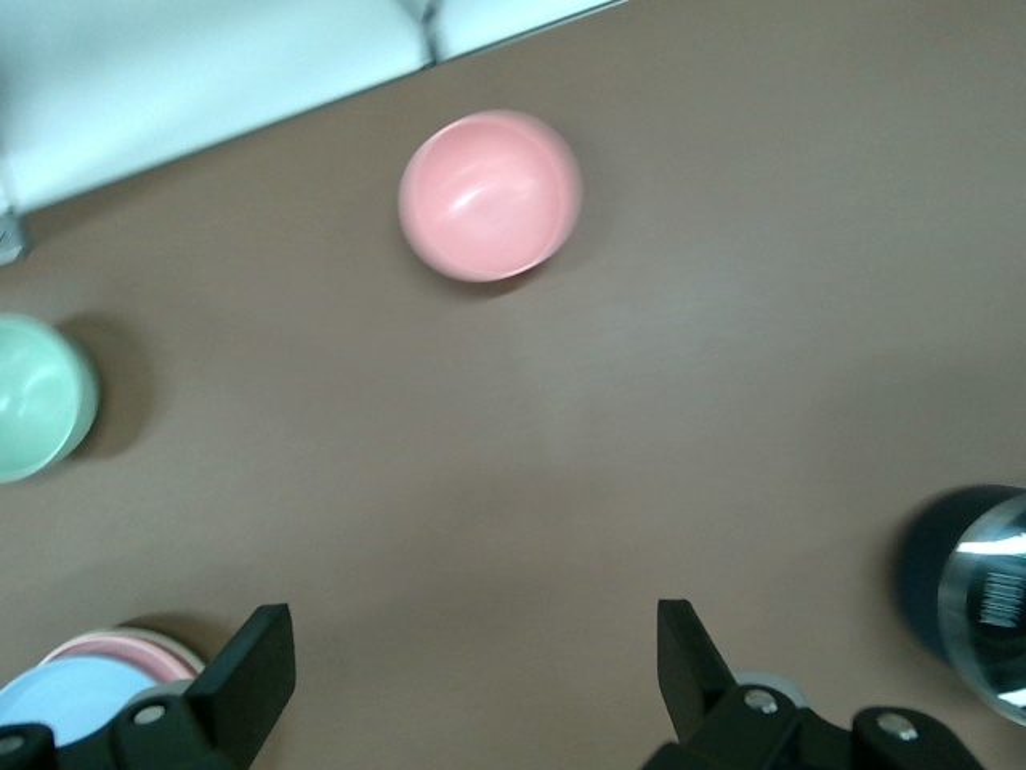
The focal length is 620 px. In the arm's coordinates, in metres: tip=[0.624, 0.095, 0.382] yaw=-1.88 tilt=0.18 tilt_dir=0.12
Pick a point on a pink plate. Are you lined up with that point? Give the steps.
Pink plate: pixel (489, 191)
Spot straight below the gripper: (535, 475)
Gap right in the image ≈ -0.034 m
Gap up in the image ≈ 0.248 m
Image right, in the arm's axes = (cos(yaw), sin(yaw)) = (cos(-1.88), sin(-1.88)) = (-0.304, -0.953)
Image up, in the arm's axes = (-sin(yaw), cos(yaw)) = (0.953, -0.304)
Move = gap right × image right + gap up × image up = -0.034 × (-0.304, -0.953) + 0.248 × (0.953, -0.304) = (0.247, -0.043) m
Goal = tip + move = (0.624, 0.095) + (0.247, -0.043) = (0.871, 0.052) m
Distance to move = √(0.247² + (-0.043)²) = 0.251 m
Lined up (within 0.02 m)? 0.251 ≥ 0.02, so no
